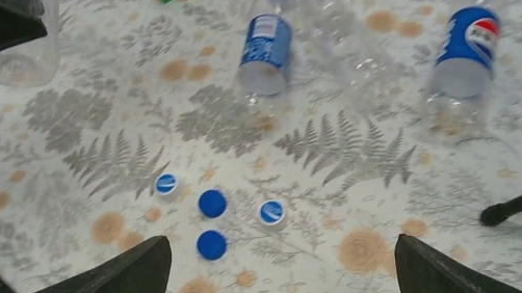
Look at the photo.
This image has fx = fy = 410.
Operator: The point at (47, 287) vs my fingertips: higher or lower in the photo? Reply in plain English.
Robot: In the photo, the point at (47, 287) appears lower than the fingertips.
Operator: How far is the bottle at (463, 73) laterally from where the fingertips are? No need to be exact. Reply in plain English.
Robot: For the fingers to line up with the bottle at (463, 73), the hand should shift 18 cm right.
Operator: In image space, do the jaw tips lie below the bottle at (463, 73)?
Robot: Yes.
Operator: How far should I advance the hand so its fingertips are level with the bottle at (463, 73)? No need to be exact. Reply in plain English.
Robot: The axial distance from the jaws to the bottle at (463, 73) is 28 cm.
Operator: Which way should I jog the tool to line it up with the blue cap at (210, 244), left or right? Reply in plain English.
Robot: Aligning the TCP with the blue cap at (210, 244) requires a shift to the left.
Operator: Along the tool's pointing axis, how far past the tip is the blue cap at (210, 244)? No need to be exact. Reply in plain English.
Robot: Ignoring sideways offset, the blue cap at (210, 244) is ahead of the fingertips along the tool axis by 15 cm.
